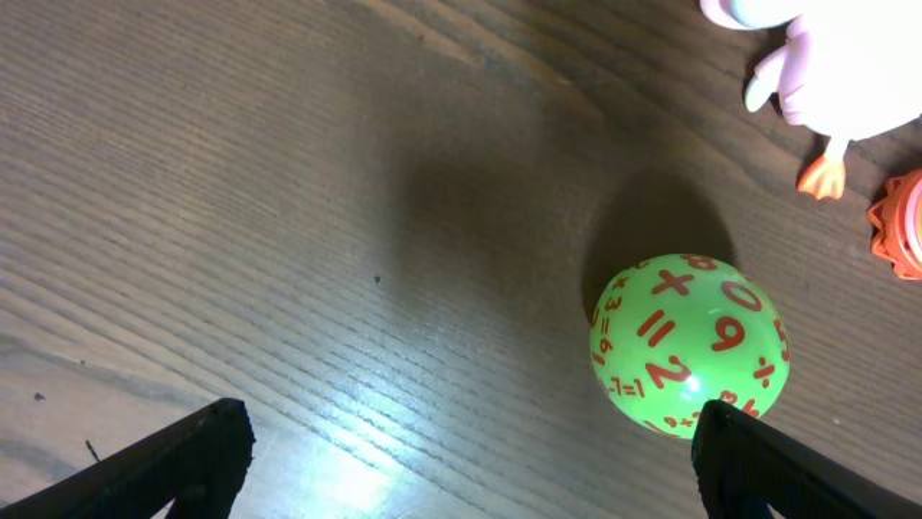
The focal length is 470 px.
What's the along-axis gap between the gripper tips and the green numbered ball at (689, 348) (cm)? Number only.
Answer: 5
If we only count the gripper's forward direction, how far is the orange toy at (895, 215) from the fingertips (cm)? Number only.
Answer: 11
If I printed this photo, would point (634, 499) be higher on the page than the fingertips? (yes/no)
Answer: no
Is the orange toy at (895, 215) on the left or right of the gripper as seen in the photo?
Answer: right
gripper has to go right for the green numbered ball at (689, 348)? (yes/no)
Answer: yes
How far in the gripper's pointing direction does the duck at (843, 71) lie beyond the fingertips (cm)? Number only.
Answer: 12
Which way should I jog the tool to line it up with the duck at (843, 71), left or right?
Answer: right
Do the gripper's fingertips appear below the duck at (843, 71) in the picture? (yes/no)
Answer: yes
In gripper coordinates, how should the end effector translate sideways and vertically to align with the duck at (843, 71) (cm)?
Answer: 14 right, 6 up
